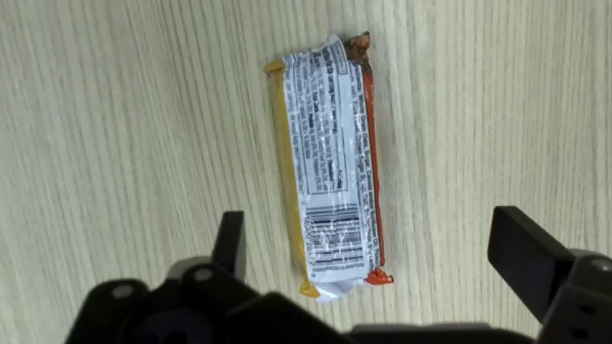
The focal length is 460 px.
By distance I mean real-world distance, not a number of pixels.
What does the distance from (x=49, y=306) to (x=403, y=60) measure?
0.219 m

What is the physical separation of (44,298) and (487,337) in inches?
8.78

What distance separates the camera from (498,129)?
231mm

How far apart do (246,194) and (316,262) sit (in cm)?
4.9

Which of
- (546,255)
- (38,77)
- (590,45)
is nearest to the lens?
(546,255)

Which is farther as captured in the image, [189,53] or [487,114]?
[487,114]

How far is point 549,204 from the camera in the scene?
24.3 cm

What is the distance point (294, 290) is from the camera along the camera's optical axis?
24.3cm

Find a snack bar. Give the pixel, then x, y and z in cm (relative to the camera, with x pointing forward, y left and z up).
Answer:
[332, 162], at (20.1, -1.1, 0.4)

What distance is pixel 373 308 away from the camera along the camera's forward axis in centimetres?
24.9

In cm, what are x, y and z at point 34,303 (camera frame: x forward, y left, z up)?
(23.0, 14.2, -6.9)

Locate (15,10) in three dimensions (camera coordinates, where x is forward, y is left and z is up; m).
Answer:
(0.196, 0.129, 0.072)

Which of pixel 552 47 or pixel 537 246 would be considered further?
pixel 552 47

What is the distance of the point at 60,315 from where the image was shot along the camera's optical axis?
233 mm

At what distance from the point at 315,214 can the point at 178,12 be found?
0.362ft

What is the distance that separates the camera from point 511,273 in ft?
0.478

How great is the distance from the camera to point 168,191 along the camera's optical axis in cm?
22.3

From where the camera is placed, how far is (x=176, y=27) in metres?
0.204
